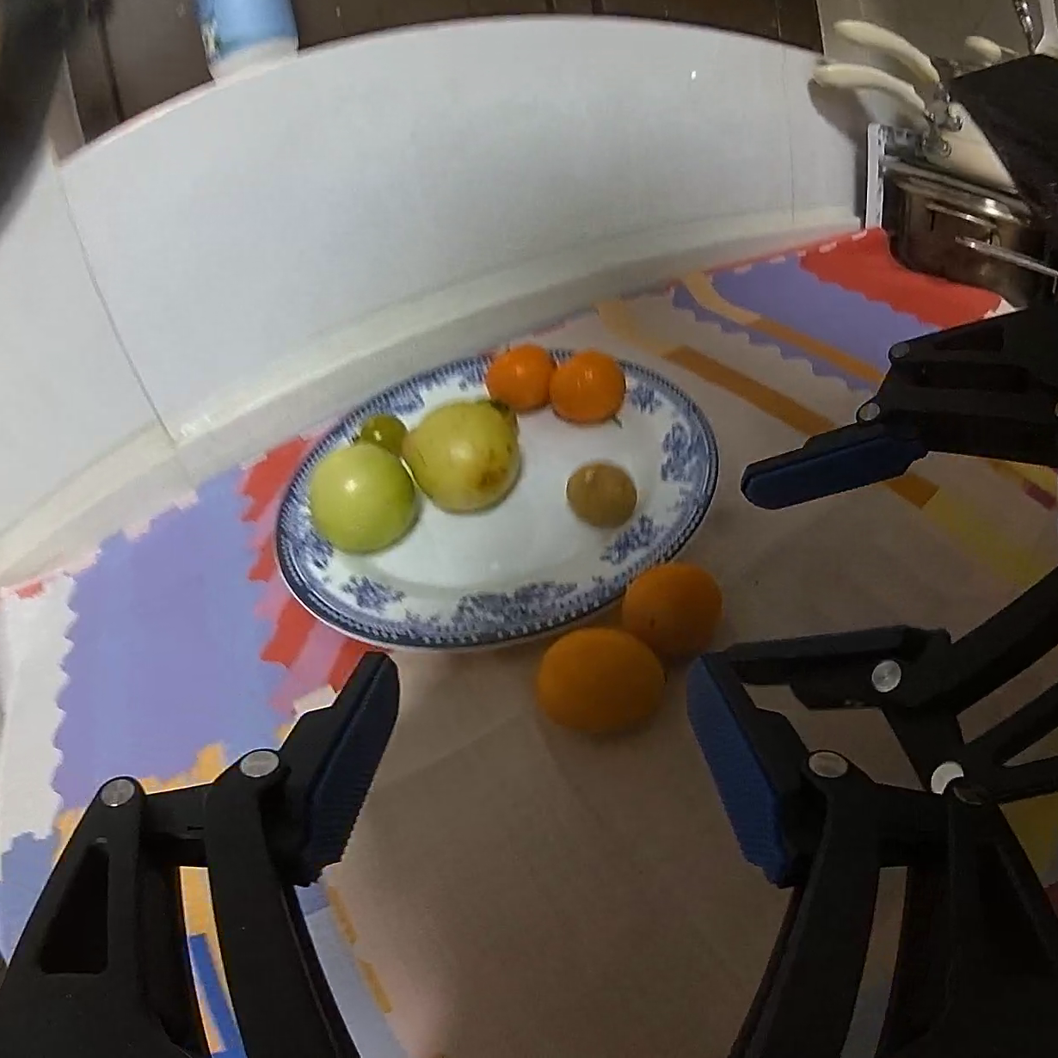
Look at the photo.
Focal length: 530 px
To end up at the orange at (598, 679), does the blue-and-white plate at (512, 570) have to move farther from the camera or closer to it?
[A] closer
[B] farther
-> [A] closer
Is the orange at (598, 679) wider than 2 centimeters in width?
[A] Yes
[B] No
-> [A] Yes
